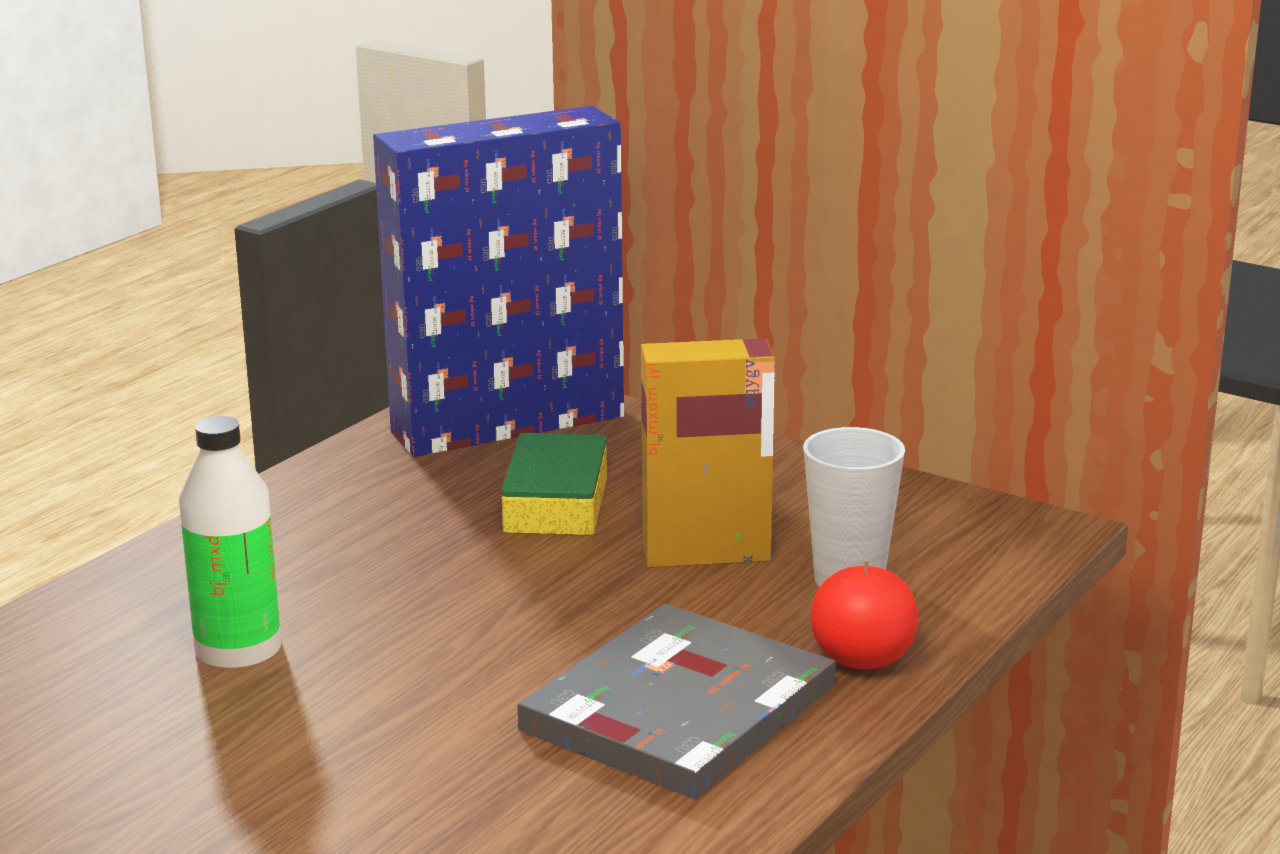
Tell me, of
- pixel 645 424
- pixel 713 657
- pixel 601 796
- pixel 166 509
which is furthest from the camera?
pixel 166 509

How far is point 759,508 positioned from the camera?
1.637 m

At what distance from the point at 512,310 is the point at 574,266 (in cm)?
6.6

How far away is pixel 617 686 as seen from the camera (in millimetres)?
1445

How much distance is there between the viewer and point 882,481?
1.561 metres

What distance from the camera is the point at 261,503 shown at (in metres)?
1.483

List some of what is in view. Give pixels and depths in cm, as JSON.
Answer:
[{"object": "box", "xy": [677, 699], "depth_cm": 142.9}]

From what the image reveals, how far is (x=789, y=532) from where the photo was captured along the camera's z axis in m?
1.701

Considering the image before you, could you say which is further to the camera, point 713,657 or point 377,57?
point 377,57

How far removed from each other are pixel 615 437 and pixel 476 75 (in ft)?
8.809

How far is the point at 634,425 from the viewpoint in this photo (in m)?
1.896

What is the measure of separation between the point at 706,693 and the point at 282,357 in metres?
1.508

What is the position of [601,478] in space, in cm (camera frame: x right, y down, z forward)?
(-3.1, 4.2, 174.6)

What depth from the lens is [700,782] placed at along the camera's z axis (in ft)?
4.455

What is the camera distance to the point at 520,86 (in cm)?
513.7

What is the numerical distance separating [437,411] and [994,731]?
623 millimetres

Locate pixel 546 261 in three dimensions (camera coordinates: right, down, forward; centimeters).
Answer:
(-7.9, -14.1, 182.2)

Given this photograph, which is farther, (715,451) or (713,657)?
(715,451)
